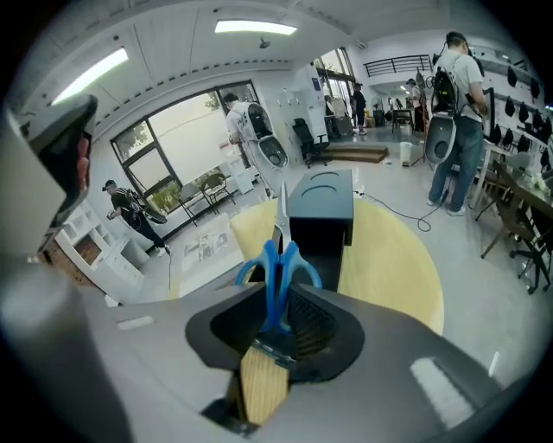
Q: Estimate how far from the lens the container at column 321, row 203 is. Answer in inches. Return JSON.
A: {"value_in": 9.7}
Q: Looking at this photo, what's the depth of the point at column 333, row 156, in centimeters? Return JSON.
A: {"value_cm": 268.1}
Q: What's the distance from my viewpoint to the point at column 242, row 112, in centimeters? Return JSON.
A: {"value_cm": 116.7}
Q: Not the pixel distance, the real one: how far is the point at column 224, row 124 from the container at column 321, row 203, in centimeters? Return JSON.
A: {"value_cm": 332.7}
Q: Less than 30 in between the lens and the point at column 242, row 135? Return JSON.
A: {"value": false}
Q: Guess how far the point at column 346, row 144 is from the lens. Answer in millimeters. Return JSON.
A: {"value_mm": 2719}
